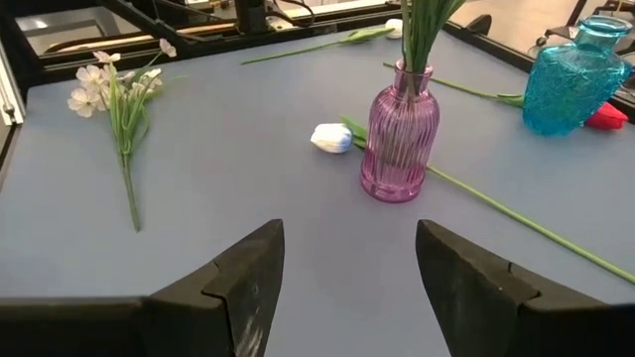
1. I wonder if the red bloom at column 605, row 117 is further away from the camera than the pink ribbed vase at column 398, row 129.
yes
2. I wonder if the spot at column 489, row 196 is further away from the camera than the spot at column 578, row 138.
no
3. I wonder if the spot at column 588, row 111 is further away from the camera than the spot at column 333, row 222.
yes
4. I wonder if the spot at column 493, row 86 is further away from the camera than the spot at column 230, row 18.
no
